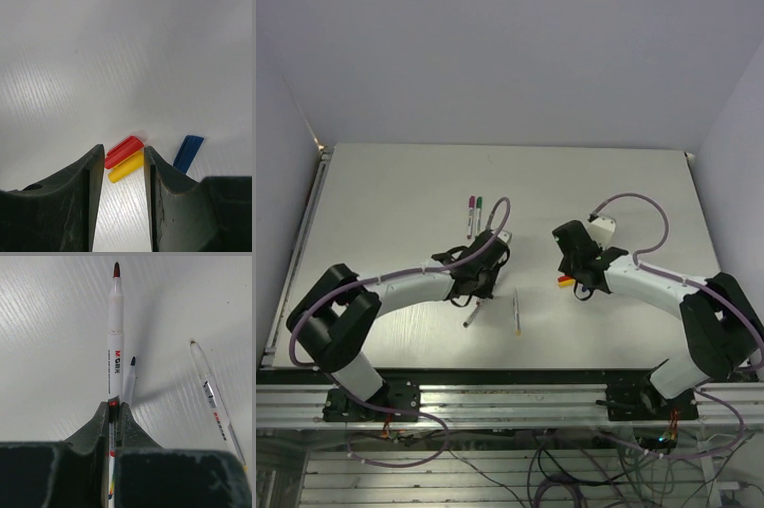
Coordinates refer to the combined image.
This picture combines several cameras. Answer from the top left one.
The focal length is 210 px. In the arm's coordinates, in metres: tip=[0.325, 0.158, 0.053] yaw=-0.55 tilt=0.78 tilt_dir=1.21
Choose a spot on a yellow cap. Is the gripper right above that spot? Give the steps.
Yellow cap: at (125, 167)
Going straight down, the gripper lands at: (136, 137)
Error right in the picture ≈ -0.009 m
Error up in the picture ≈ -0.028 m
Picture right, in the arm's axes = (cos(yaw), sin(yaw)) = (cos(-0.55), sin(-0.55)) = (0.853, -0.523)
Picture up, in the arm's axes = (-sin(yaw), cos(yaw)) = (0.523, 0.853)
Move = error right × picture right + error up × picture up = -0.009 × (0.853, -0.523) + (-0.028) × (0.523, 0.853) = (-0.022, -0.019) m
Target = tip + move = (0.325, 0.158) + (-0.022, -0.019) = (0.303, 0.139) m
Distance to move = √((-0.022)² + (-0.019)²) = 0.029 m
Lined up (within 0.02 m)? 0.029 ≥ 0.02, so no
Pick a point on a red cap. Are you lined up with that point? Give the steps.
Red cap: at (124, 151)
Going straight down, the gripper lands at: (136, 137)
Error right in the picture ≈ -0.010 m
Error up in the picture ≈ -0.013 m
Picture right, in the arm's axes = (cos(yaw), sin(yaw)) = (cos(-0.55), sin(-0.55)) = (0.853, -0.523)
Picture up, in the arm's axes = (-sin(yaw), cos(yaw)) = (0.523, 0.853)
Move = error right × picture right + error up × picture up = -0.010 × (0.853, -0.523) + (-0.013) × (0.523, 0.853) = (-0.015, -0.006) m
Target = tip + move = (0.325, 0.158) + (-0.015, -0.006) = (0.310, 0.152) m
Distance to move = √((-0.015)² + (-0.006)²) = 0.016 m
Lined up (within 0.02 m)? 0.016 < 0.02, so yes
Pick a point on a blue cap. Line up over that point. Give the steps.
Blue cap: at (188, 153)
Going straight down, the gripper lands at: (136, 137)
Error right in the picture ≈ 0.047 m
Error up in the picture ≈ -0.012 m
Picture right, in the arm's axes = (cos(yaw), sin(yaw)) = (cos(-0.55), sin(-0.55)) = (0.853, -0.523)
Picture up, in the arm's axes = (-sin(yaw), cos(yaw)) = (0.523, 0.853)
Move = error right × picture right + error up × picture up = 0.047 × (0.853, -0.523) + (-0.012) × (0.523, 0.853) = (0.034, -0.035) m
Target = tip + move = (0.325, 0.158) + (0.034, -0.035) = (0.359, 0.123) m
Distance to move = √(0.034² + (-0.035)²) = 0.049 m
Already lined up (within 0.02 m)? 0.049 ≥ 0.02, so no
